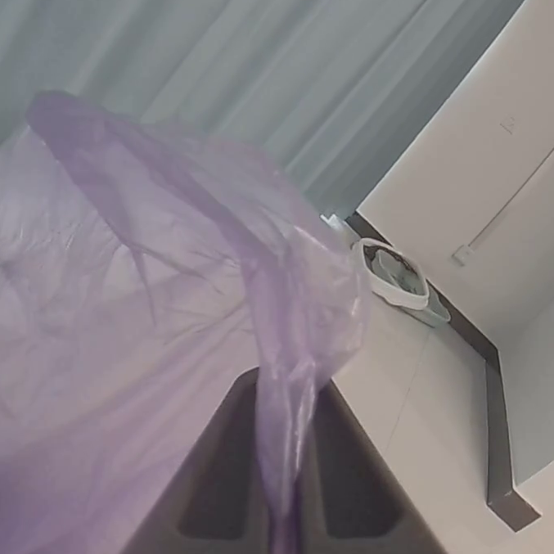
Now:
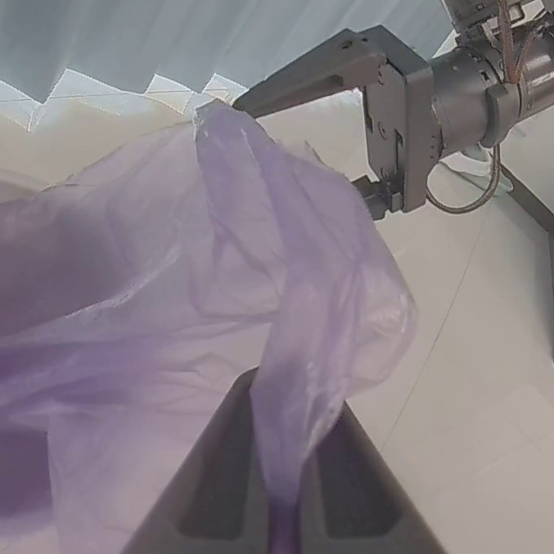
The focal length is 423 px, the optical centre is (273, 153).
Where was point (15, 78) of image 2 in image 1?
out of view
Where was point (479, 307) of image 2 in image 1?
[413, 453]
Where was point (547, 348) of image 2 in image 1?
[480, 489]
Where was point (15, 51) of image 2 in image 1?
out of view
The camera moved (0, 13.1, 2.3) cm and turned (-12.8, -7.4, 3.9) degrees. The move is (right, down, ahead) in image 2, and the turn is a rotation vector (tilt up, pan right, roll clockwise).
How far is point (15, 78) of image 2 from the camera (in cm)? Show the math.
Match in image 1: out of view, so can't triangulate
Depth by eye ≈ 62.5 cm
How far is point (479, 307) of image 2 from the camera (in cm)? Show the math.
Match in image 1: (413, 453)
Lens distortion: too large to triangulate
Depth by eye ≈ 96.2 cm
